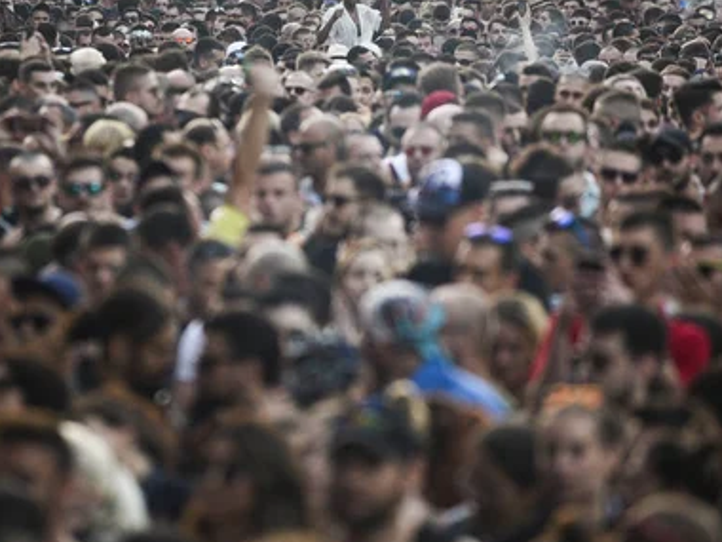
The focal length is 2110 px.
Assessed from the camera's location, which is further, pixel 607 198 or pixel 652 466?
pixel 607 198

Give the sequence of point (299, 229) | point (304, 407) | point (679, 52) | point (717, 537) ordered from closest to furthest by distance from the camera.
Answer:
1. point (717, 537)
2. point (304, 407)
3. point (299, 229)
4. point (679, 52)

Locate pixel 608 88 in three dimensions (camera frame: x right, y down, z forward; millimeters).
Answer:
(1622, -1193, 13777)

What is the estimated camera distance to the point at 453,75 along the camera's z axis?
1456 cm

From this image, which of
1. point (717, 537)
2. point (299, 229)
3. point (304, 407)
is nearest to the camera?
point (717, 537)

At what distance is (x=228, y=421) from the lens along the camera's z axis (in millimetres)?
5886

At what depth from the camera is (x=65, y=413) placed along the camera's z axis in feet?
21.2

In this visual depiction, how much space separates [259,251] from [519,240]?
139cm

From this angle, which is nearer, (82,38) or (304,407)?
(304,407)

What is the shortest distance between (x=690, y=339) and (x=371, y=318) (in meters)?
1.19

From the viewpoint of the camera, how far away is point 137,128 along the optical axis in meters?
12.7

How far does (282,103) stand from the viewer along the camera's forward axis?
1462cm

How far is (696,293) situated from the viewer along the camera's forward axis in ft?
27.0

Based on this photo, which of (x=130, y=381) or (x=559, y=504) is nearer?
(x=559, y=504)

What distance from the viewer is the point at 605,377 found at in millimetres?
6844

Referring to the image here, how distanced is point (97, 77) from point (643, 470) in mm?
9321

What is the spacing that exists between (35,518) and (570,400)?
1.94 m

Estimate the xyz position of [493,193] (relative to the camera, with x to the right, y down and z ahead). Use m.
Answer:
(0.60, -0.35, 9.54)

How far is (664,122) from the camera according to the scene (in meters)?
14.2

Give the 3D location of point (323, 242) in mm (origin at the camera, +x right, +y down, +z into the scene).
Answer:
(-169, -130, 9577)

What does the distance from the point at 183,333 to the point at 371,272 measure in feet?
2.50

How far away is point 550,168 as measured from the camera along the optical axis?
10307mm

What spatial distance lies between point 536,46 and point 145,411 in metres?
14.9
